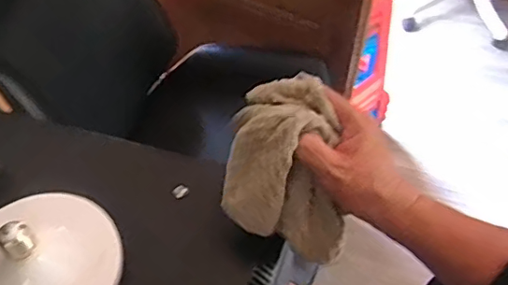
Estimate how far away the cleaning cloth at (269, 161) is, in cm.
42.0
